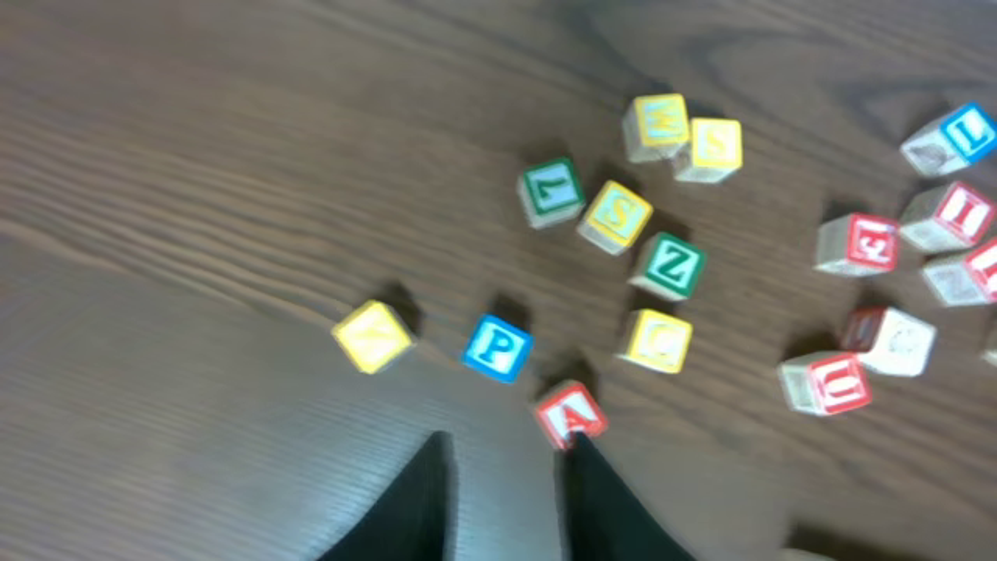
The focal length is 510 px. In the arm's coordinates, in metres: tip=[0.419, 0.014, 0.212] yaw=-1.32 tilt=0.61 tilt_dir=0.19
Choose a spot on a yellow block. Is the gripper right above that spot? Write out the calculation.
Yellow block: at (714, 131)
Where the gripper would land: (484, 391)
Offset right in the image ≈ 0.136 m
Offset up in the image ≈ 0.156 m
Image right, in the arm's axes = (cos(yaw), sin(yaw)) = (cos(-1.32), sin(-1.32)) = (0.248, -0.969)
Image up, in the arm's axes = (-sin(yaw), cos(yaw)) = (0.969, 0.248)
Move = offset right * image right + offset up * image up = 0.136 * (0.248, -0.969) + 0.156 * (0.969, 0.248) = (0.185, -0.093) m
New position = tip + move = (0.419, 0.014) + (0.185, -0.093) = (0.604, -0.079) m
Distance to move = sqrt(0.185^2 + (-0.093)^2) = 0.207 m
Lined up (within 0.02 m)? 0.207 >= 0.02, so no
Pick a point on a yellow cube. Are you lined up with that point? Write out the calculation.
Yellow cube: at (371, 334)
Where the gripper would land: (484, 391)
Offset right in the image ≈ -0.064 m
Offset up in the image ≈ 0.033 m
Image right, in the arm's axes = (cos(yaw), sin(yaw)) = (cos(-1.32), sin(-1.32)) = (0.248, -0.969)
Image up, in the arm's axes = (-sin(yaw), cos(yaw)) = (0.969, 0.248)
Move = offset right * image right + offset up * image up = -0.064 * (0.248, -0.969) + 0.033 * (0.969, 0.248) = (0.016, 0.070) m
New position = tip + move = (0.419, 0.014) + (0.016, 0.070) = (0.435, 0.084) m
Distance to move = sqrt(0.016^2 + 0.070^2) = 0.072 m
Lined up (within 0.02 m)? 0.072 >= 0.02, so no
